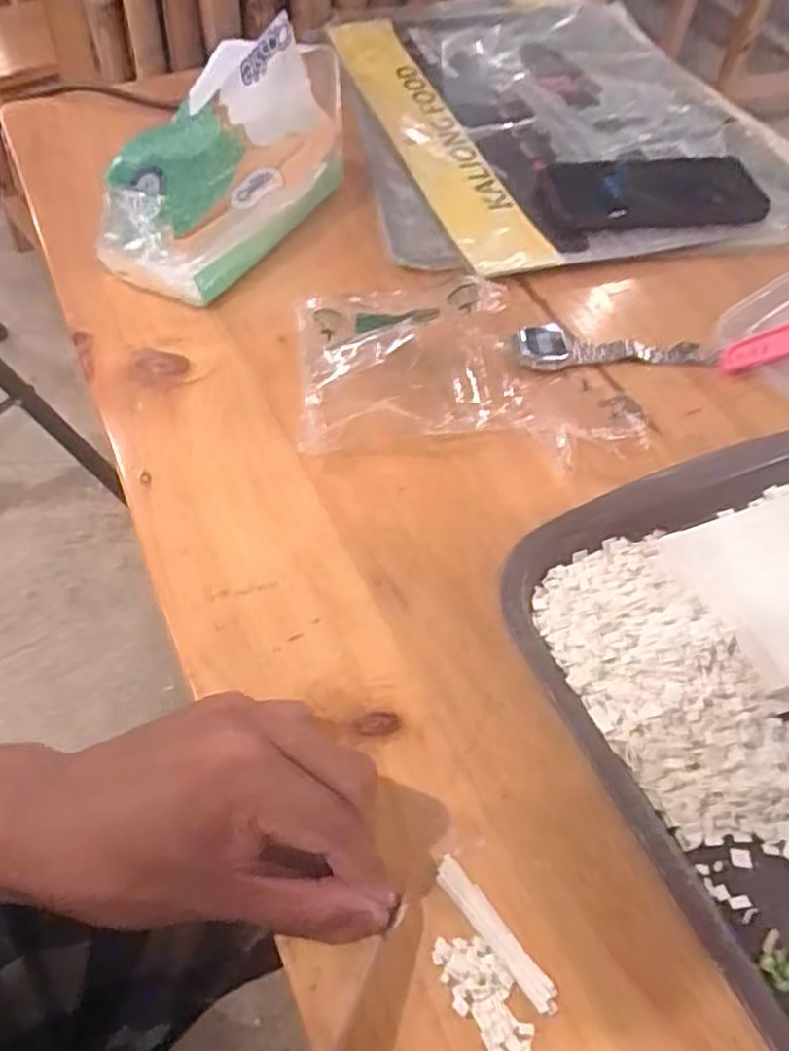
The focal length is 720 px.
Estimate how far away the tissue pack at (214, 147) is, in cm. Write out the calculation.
Edge pixels: (334, 53), (117, 278)
True size ~ 21.8 cm
Size in the image = sqrt((334 - 117)**2 + (278 - 53)**2) = 313 px
Distance = focal length * true size / size in the image = 720 * 21.8 / 313 = 50.1 cm
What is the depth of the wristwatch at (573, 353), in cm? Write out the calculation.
Edge pixels: (513, 354), (713, 355)
True size ~ 12.8 cm
Size in the image = sqrt((713 - 513)**2 + (355 - 354)**2) = 200 px
Distance = focal length * true size / size in the image = 720 * 12.8 / 200 = 46.1 cm
